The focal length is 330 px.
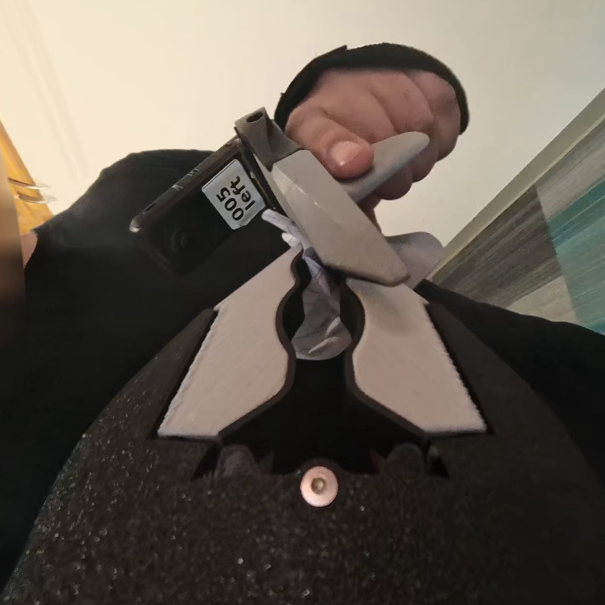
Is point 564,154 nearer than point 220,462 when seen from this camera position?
No

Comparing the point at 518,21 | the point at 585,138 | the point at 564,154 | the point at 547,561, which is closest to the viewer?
the point at 547,561

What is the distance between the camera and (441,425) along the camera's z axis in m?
0.07

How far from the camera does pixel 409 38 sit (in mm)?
1164

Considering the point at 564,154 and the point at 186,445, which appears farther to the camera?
the point at 564,154

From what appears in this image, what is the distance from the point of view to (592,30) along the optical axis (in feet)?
3.32

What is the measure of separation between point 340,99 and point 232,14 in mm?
1530

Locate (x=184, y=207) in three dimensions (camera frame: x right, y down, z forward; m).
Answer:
(-0.070, -0.057, 0.195)

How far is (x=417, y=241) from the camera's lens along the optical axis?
16.7 cm

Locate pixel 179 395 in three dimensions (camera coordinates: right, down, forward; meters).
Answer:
(-0.026, 0.019, 0.073)

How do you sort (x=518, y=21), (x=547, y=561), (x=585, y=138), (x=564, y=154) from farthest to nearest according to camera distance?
(x=564, y=154), (x=585, y=138), (x=518, y=21), (x=547, y=561)

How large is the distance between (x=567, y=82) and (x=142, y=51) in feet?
5.92

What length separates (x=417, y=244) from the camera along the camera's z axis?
166mm

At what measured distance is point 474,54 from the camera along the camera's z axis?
3.799ft

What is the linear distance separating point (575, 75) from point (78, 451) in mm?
1779

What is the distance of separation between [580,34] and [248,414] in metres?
1.70

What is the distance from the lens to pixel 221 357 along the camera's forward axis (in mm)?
82

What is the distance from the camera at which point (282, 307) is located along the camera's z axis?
3.83 inches

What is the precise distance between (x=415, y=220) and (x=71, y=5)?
75.23 inches

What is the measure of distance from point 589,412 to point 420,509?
321 millimetres

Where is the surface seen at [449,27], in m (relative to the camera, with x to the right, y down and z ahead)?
(0.546, -1.027, 1.105)

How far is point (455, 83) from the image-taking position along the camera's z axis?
6.88 inches

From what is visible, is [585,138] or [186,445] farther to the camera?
[585,138]
